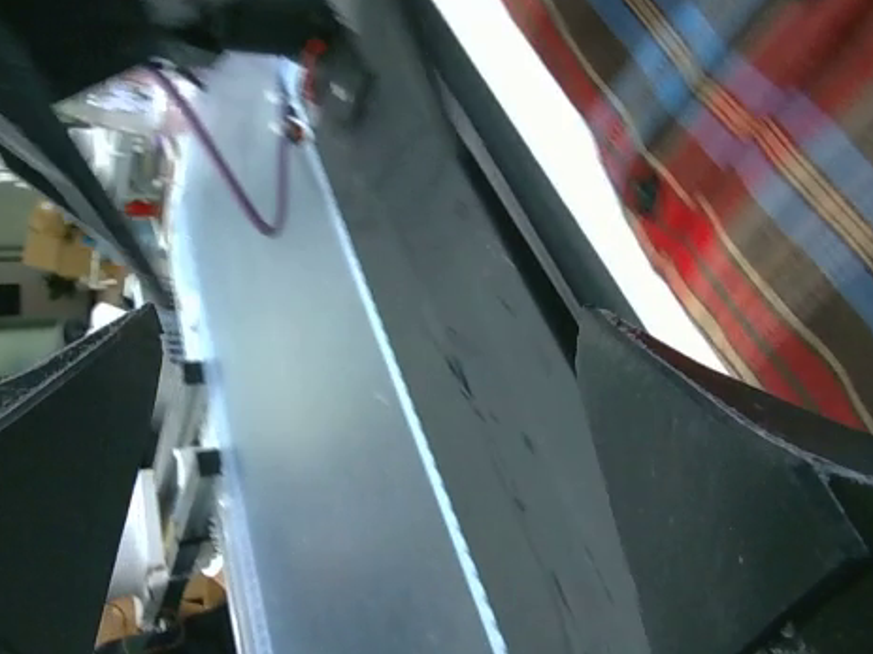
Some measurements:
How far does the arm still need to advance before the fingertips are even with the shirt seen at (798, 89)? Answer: Roughly 4.0cm ahead of the tips.
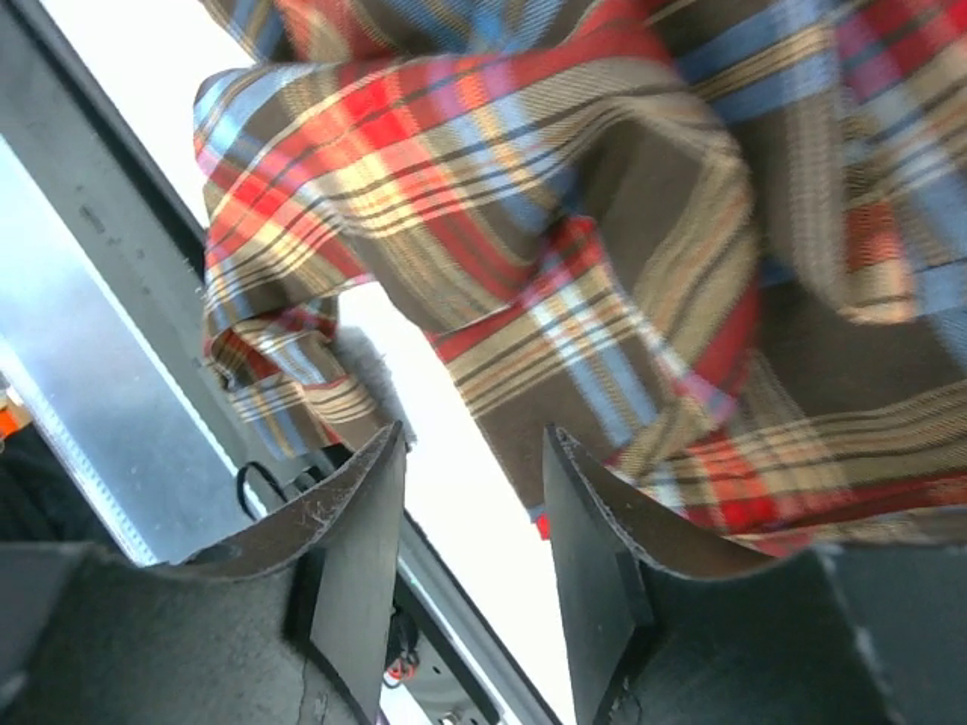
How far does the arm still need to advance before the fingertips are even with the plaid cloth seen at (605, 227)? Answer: Roughly 4.9cm ahead of the tips.
